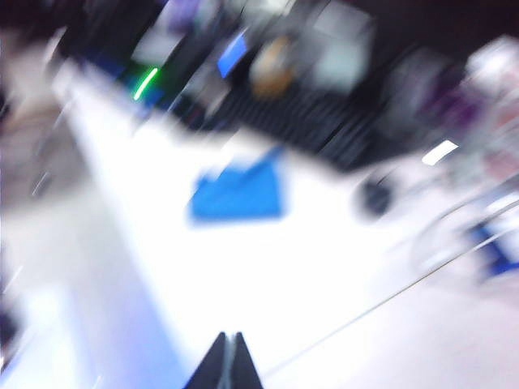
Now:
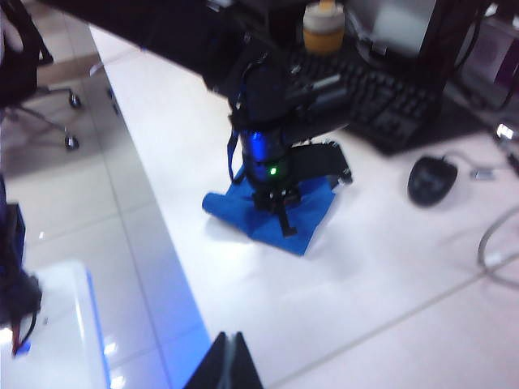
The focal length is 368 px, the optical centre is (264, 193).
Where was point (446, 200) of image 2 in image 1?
[393, 210]
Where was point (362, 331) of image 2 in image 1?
[323, 331]
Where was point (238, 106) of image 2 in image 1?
moved
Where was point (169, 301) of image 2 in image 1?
[146, 332]
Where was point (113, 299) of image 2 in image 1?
[89, 335]
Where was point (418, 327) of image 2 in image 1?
[372, 324]
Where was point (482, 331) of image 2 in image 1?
[428, 323]
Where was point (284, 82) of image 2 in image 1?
moved
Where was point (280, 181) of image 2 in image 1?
moved
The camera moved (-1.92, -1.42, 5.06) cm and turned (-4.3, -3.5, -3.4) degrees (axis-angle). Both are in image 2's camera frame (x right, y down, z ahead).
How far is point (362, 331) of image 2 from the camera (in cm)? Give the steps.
Same point in image 1: (323, 331)
Lens distortion: small
With the camera's turn undone = (323, 331) rotated by (4.3, 3.5, 3.4) degrees = (337, 305)
Parallax in y = 305 - 331 = -26 px
Pixels from centre = 305 - 193 = 112 px
Depth = (focal length * move down - pixels from centre * move ahead) / parallax = (368 * (-1.42) - 112 * 5.06) / (-26) = (-522.56 - 566.72) / (-26) = -1089.28 / (-26) = 41.9 cm
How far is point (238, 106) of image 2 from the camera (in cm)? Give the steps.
Same point in image 1: it moved, so can't triangulate
Depth: about 33.7 cm
